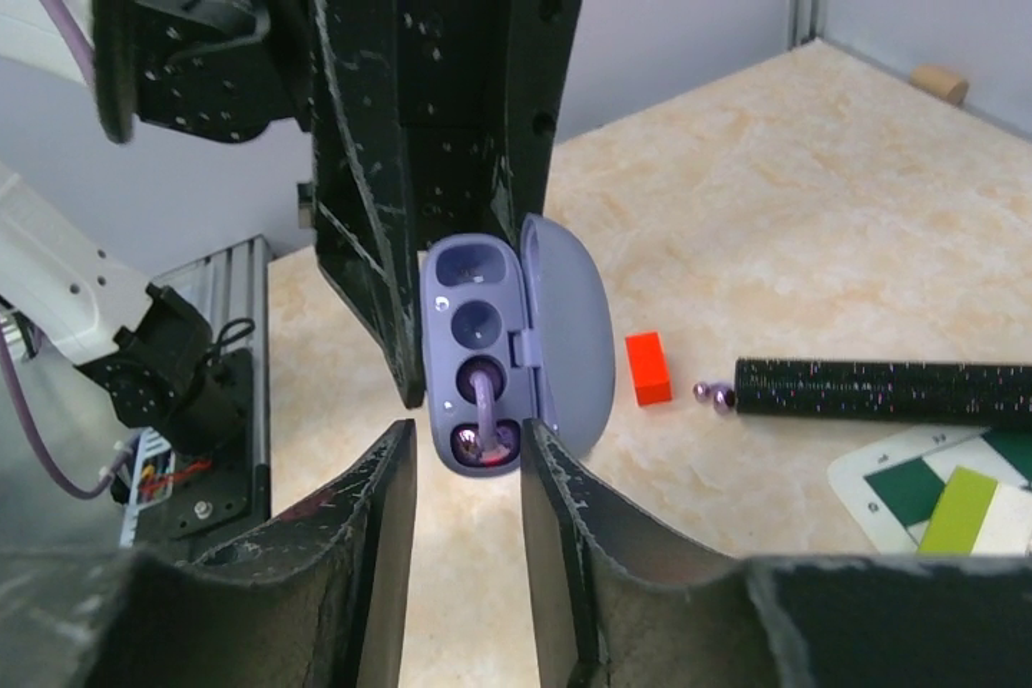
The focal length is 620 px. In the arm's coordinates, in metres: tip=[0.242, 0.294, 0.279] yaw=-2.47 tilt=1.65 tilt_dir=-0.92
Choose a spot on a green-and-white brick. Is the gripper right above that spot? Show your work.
Green-and-white brick: pixel (985, 522)
Spot straight below the gripper: (475, 447)
Offset right in the image ≈ 0.214 m
Offset up in the image ≈ 0.066 m, after correcting for the viewing angle (in raw pixels, the point is below the landing spot)
Image right, in the arm's axes = (cos(yaw), sin(yaw)) = (cos(-2.47), sin(-2.47)) = (-0.783, -0.622)
Image up, in the arm's axes = (-sin(yaw), cos(yaw)) = (0.622, -0.783)
Move = offset right * image right + offset up * image up = 0.214 * (-0.783, -0.622) + 0.066 * (0.622, -0.783) = (-0.127, -0.185) m
Target = tip + move = (0.242, 0.294) + (-0.127, -0.185) = (0.115, 0.109) m
Length of the move = sqrt((-0.127)^2 + (-0.185)^2) = 0.224 m
Lined up (within 0.02 m)? 0.224 >= 0.02, so no
